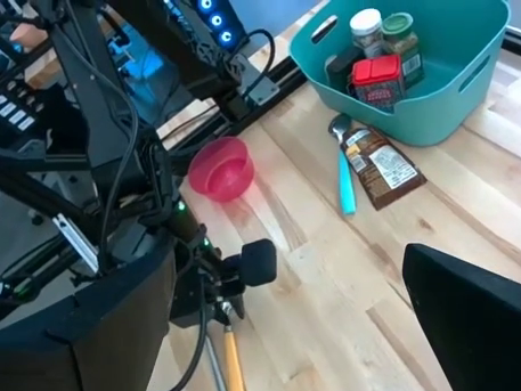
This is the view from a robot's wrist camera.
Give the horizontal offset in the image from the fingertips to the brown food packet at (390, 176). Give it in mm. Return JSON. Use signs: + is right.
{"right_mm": 168}
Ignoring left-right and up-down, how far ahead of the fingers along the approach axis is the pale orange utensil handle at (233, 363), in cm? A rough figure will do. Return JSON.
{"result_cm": 28}
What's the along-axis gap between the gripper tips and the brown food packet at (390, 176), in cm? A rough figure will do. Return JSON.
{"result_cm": 41}
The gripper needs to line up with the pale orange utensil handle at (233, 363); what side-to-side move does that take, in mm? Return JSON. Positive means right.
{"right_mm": -50}
